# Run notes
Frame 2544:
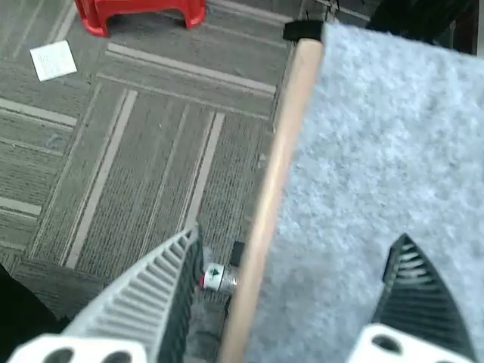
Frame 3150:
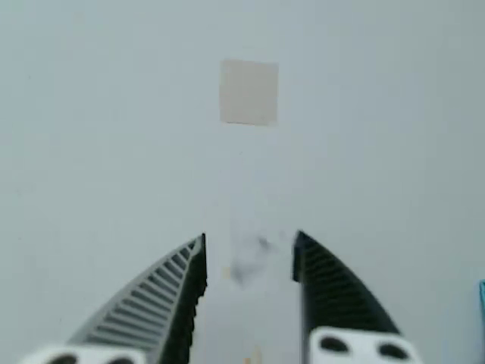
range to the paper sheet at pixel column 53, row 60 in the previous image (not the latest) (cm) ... 94
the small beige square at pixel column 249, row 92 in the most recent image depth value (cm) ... 30
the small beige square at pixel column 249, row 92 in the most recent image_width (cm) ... 5
